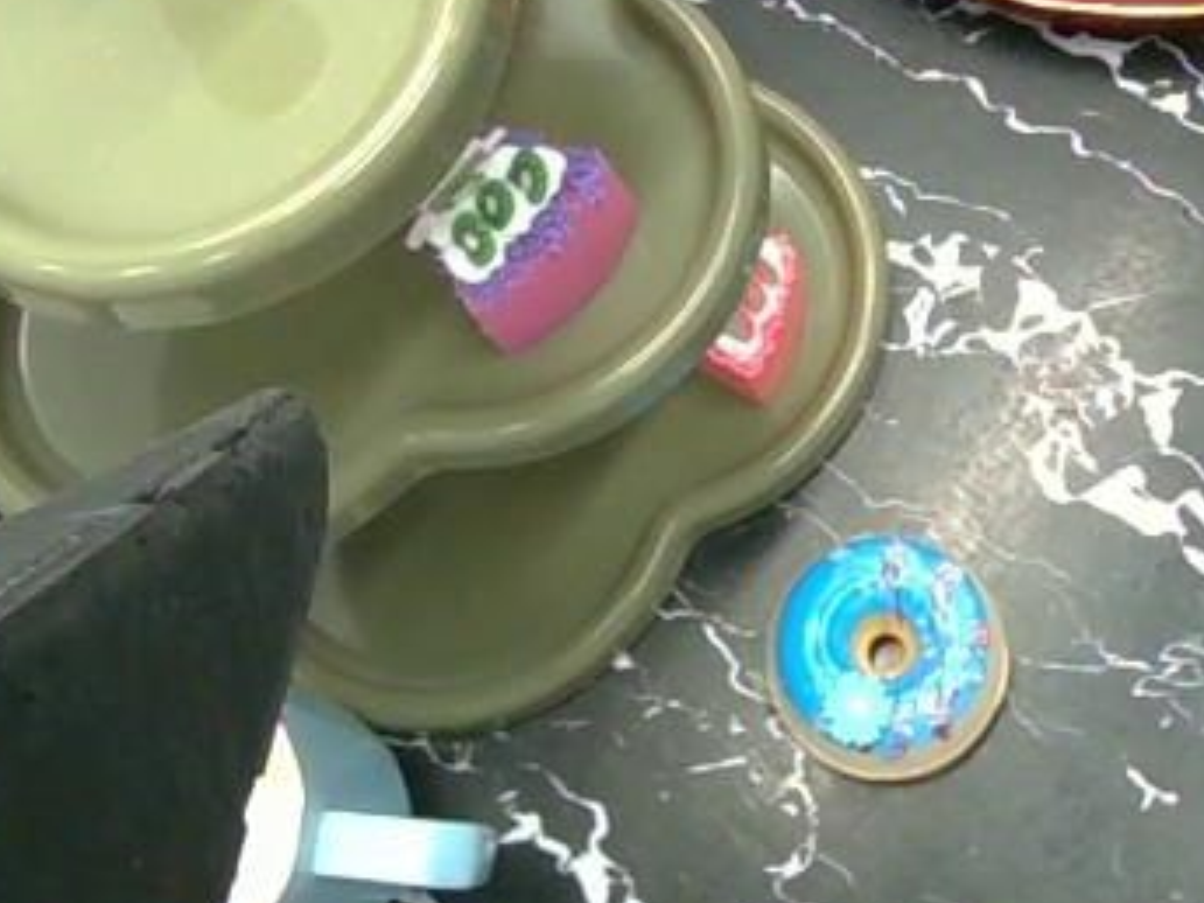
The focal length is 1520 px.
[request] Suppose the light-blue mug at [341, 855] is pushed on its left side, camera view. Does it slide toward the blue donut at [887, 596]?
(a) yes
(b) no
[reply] (a)
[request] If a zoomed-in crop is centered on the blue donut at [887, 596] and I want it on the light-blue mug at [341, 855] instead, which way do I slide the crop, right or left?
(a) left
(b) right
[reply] (a)
